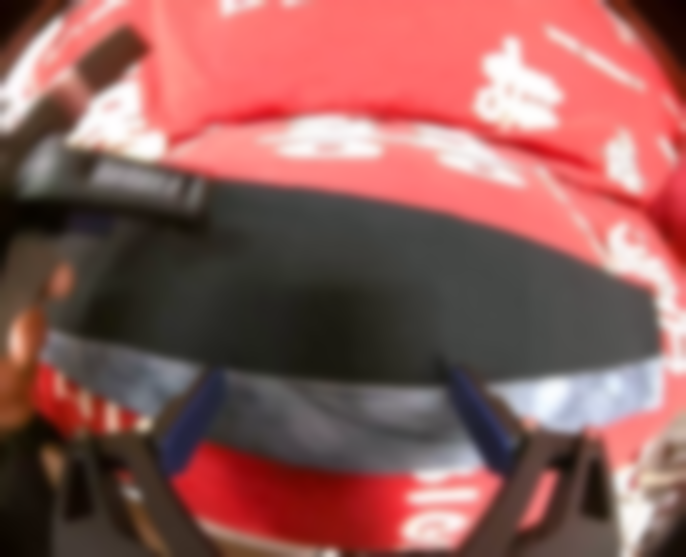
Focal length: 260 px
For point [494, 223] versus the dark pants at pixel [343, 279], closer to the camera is the dark pants at pixel [343, 279].
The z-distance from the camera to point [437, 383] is 13 centimeters.
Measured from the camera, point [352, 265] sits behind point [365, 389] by 3 centimeters.
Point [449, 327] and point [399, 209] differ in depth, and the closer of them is point [449, 327].
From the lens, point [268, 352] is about 14 centimeters away.
